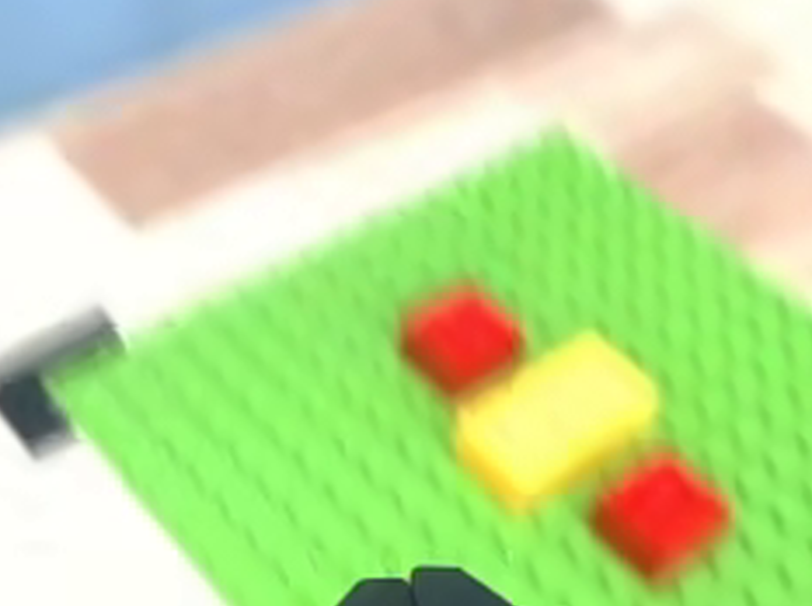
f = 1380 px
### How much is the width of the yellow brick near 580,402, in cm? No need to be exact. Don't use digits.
four centimetres

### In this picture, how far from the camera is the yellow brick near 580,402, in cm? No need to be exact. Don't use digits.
forty-six centimetres

